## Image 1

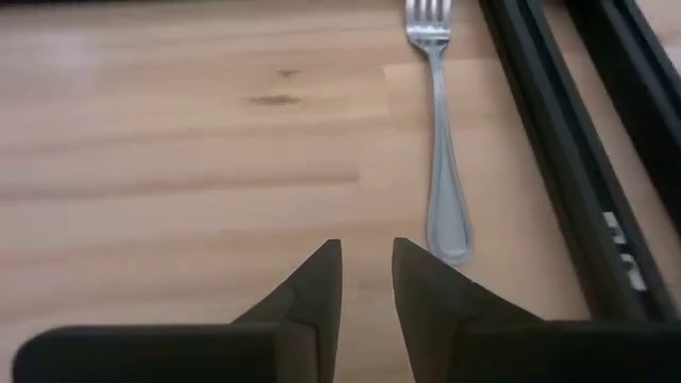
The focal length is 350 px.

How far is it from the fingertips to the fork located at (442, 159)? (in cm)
about 8.8 centimeters
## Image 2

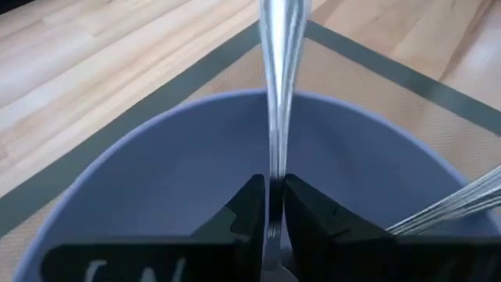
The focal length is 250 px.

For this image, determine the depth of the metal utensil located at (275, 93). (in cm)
about 10.4 centimeters
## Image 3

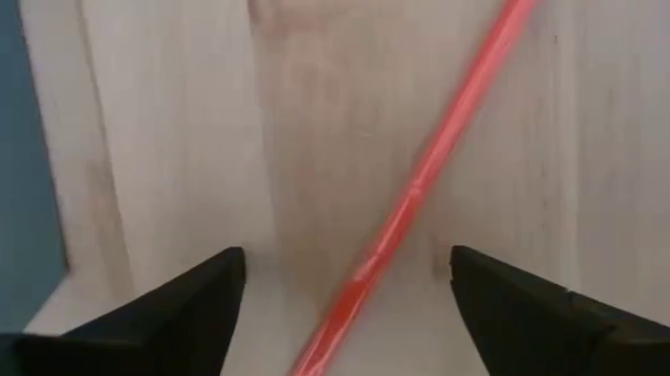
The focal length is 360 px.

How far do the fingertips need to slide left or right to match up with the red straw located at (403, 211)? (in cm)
right by 1.7 centimeters
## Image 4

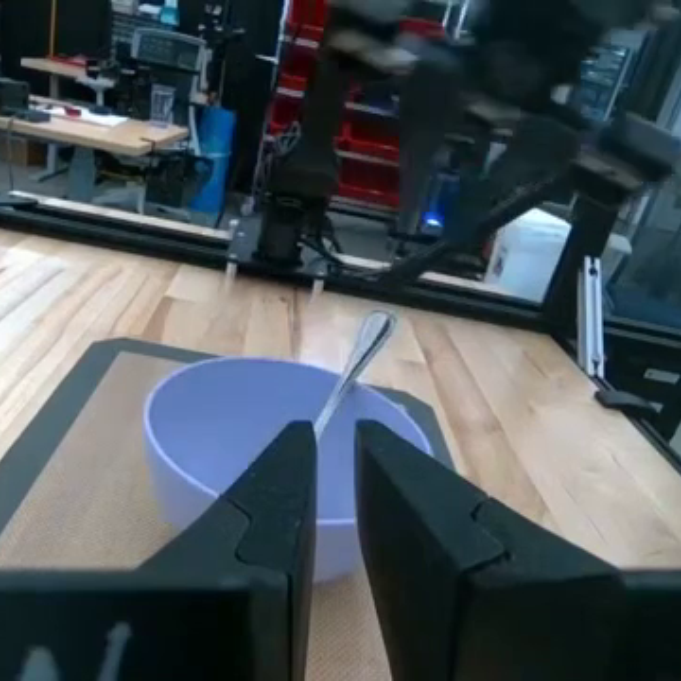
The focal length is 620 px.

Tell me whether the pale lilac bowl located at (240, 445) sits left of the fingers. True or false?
true
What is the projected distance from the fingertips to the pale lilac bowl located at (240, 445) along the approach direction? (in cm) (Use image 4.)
about 23.4 centimeters
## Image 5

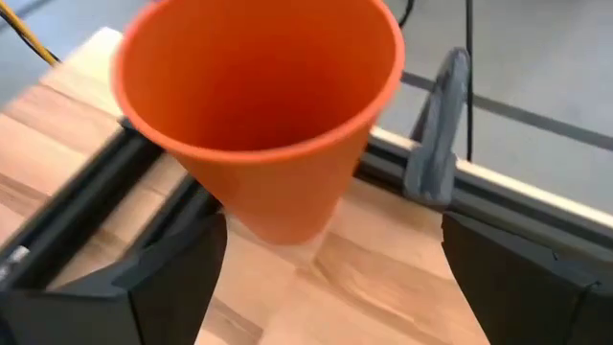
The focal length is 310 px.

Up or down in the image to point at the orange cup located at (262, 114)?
up
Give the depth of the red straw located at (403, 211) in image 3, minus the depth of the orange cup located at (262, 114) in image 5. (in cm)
-3.5 centimeters
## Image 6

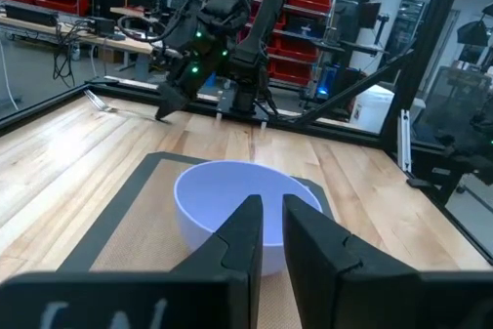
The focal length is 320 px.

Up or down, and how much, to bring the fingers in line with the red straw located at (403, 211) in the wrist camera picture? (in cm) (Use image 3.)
up by 1.4 centimeters
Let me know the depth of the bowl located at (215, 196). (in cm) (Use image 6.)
about 37.0 centimeters
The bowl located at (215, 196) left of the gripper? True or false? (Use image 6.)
true
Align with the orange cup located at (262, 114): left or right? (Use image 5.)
left
